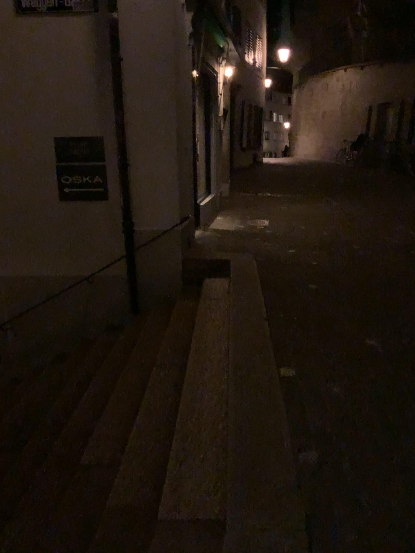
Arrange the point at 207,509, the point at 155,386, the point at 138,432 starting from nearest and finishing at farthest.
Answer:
the point at 207,509, the point at 138,432, the point at 155,386

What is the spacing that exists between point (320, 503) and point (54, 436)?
2.41 metres

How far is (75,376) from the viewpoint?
460 centimetres

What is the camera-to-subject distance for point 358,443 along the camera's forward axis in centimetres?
211

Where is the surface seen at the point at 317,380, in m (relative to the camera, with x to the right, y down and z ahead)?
(0.65, 0.64, 2.65)

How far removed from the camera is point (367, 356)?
9.74 ft

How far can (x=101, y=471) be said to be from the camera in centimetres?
267

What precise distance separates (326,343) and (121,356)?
2064mm

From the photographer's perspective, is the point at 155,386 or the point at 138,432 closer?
the point at 138,432

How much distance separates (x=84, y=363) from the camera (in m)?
4.82

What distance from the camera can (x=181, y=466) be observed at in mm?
2209

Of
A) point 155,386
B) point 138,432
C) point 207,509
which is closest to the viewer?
point 207,509

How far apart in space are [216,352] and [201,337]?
431 millimetres

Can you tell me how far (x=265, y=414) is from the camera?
2.30 m

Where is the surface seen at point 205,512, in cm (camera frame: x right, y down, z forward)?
(-1, 102, 193)

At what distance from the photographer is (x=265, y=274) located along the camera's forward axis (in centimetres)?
470

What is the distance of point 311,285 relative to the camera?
4363 mm

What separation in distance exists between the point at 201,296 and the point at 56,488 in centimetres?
257

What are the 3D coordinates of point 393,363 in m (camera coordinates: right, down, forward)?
(1.18, 0.59, 2.89)

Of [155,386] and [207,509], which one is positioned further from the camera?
[155,386]

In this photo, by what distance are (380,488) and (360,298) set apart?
241 cm

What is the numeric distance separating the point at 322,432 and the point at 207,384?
0.94 metres
